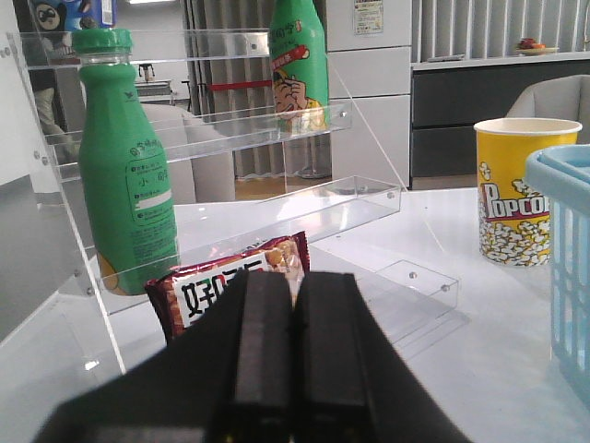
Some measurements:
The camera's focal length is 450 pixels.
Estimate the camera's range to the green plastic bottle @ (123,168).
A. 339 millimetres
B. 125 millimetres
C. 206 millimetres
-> A
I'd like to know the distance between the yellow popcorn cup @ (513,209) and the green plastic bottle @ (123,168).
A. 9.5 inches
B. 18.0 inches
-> B
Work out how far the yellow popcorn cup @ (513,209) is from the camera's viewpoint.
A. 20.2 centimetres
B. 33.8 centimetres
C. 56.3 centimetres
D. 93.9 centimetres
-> C
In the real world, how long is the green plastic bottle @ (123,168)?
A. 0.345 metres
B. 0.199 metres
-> B
